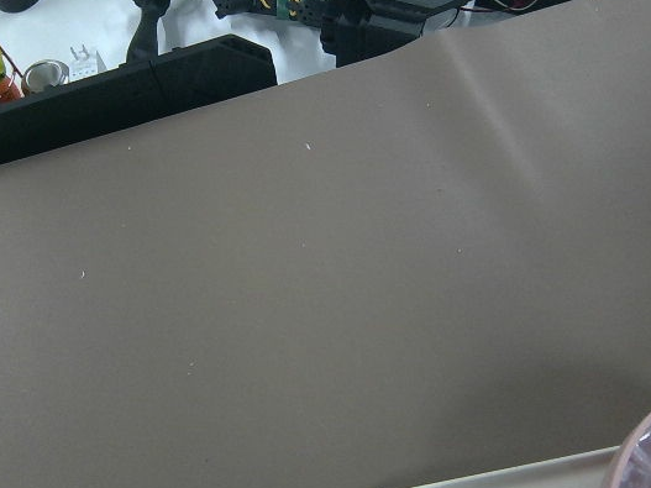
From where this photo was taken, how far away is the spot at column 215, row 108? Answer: Close to 529 millimeters.
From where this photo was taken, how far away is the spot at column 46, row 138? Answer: Close to 517 millimeters.
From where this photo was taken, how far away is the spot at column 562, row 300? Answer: Close to 440 millimeters.
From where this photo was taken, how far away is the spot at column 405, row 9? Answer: Close to 549 millimeters.
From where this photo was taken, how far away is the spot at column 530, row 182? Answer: Close to 485 millimeters.
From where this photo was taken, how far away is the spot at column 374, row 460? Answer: Close to 395 millimeters.
